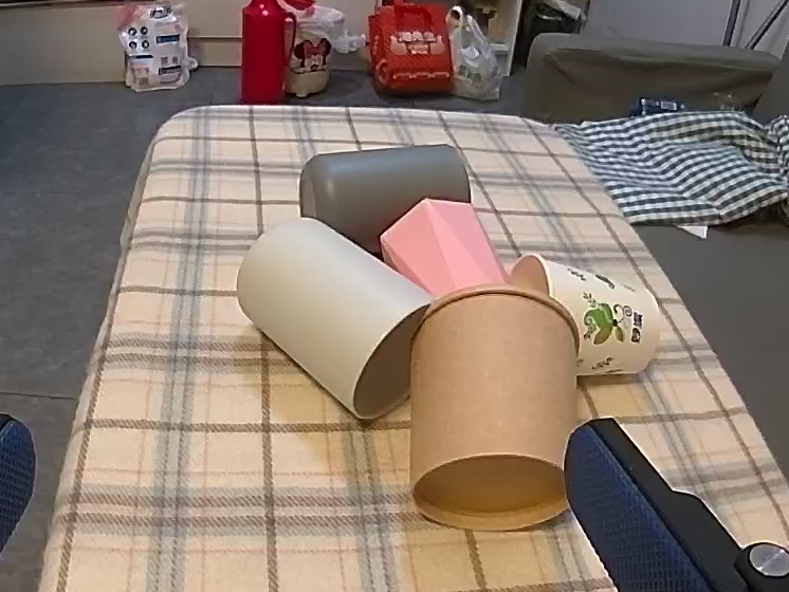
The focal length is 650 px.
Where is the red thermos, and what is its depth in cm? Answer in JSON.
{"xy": [261, 43], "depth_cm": 168.7}
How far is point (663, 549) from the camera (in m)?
0.072
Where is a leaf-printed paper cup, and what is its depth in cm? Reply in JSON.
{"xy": [608, 324], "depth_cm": 32.4}
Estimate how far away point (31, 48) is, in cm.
188.8
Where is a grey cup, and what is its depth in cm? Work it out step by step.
Pixel: (386, 186)
Endpoints: (301, 208), (470, 193)
Span in pixels = sqrt((470 - 301)**2 + (208 - 193)**2) = 170 px
Actual span ~ 11.4 cm
Distance from the camera = focal length * actual span / span in pixels = 650 * 11.4 / 170 = 43.6 cm
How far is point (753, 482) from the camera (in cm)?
28.7
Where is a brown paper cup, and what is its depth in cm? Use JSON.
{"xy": [492, 413], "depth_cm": 25.0}
